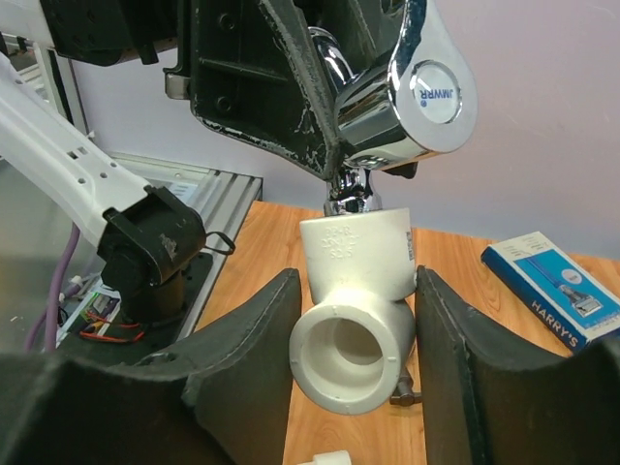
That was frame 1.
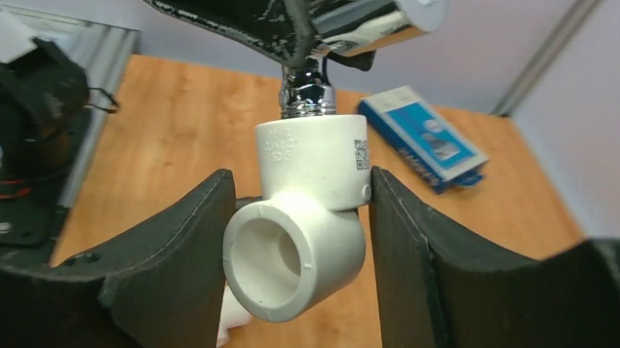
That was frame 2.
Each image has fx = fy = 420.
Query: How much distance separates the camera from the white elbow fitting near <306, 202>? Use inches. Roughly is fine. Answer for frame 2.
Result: 5
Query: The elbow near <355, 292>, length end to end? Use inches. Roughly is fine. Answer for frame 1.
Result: 2
